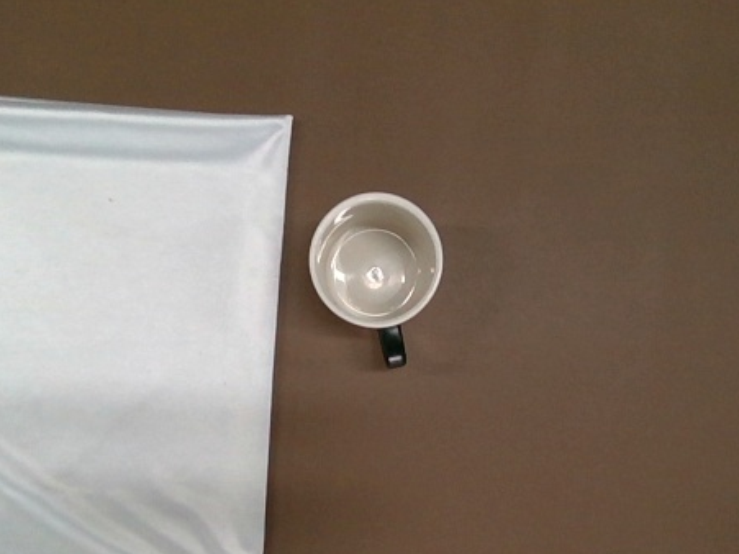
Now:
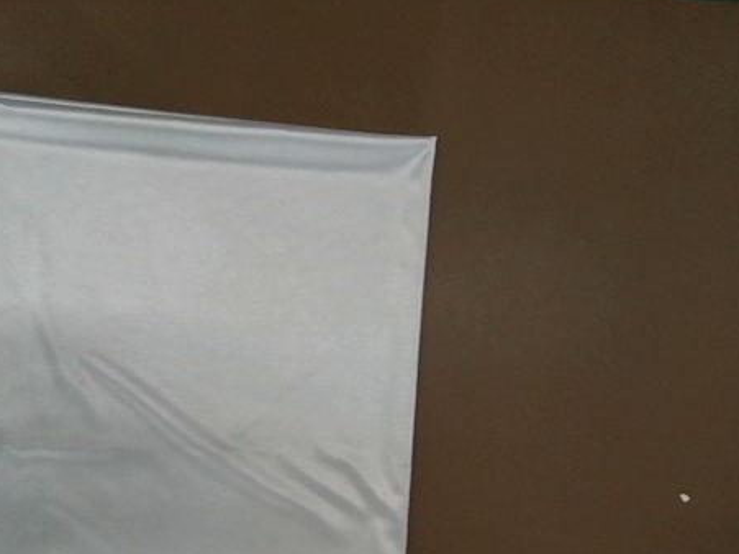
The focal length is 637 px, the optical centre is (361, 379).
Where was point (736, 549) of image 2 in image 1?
out of view
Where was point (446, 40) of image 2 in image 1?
out of view
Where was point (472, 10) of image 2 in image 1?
out of view
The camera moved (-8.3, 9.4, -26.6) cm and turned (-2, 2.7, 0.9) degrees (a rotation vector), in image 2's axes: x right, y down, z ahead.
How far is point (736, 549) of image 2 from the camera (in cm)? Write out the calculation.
In image 1: out of view, so can't triangulate
Estimated depth ≈ 55.8 cm
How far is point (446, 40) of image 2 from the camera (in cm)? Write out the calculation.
In image 1: out of view, so can't triangulate
Estimated depth ≈ 54.3 cm
